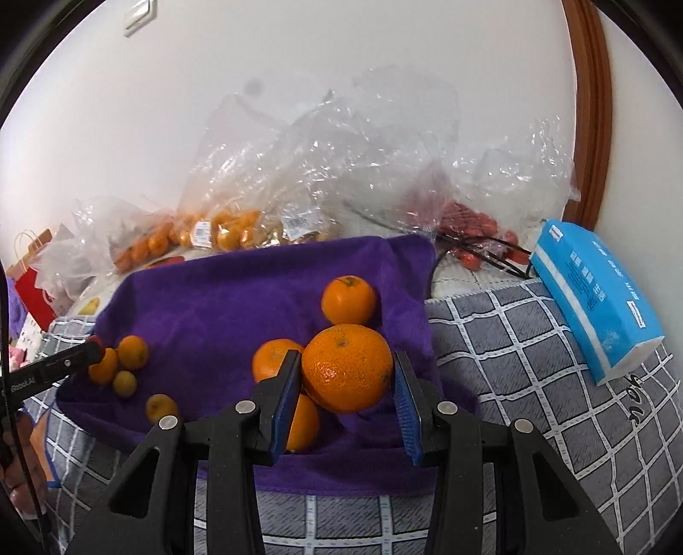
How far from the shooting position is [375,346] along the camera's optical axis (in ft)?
0.358

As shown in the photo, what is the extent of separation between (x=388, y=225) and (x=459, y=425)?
0.250m

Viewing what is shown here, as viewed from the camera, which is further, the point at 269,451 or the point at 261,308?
the point at 261,308

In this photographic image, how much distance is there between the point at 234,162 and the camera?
314mm

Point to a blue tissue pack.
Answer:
(593,295)

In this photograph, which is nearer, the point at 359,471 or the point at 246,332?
the point at 359,471

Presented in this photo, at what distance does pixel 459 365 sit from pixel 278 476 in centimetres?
13.7

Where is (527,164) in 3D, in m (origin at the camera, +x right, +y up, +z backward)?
(0.243, 0.171, -0.261)

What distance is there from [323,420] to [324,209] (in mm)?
221

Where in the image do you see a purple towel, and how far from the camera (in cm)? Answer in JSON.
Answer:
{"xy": [214, 299], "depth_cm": 25.6}

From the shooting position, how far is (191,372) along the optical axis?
0.608 feet

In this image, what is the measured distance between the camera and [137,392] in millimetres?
165

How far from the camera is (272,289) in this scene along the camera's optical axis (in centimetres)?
25.7

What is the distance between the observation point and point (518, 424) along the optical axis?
0.209 ft

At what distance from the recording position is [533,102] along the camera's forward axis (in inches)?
10.34

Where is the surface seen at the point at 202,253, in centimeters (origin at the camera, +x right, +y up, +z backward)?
(-22.0, 5.7, -35.4)

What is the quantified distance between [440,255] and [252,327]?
0.199 meters

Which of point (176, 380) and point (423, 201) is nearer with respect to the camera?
point (176, 380)

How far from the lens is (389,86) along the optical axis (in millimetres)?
152

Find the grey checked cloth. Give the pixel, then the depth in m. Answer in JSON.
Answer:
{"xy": [512, 342], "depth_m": 0.179}
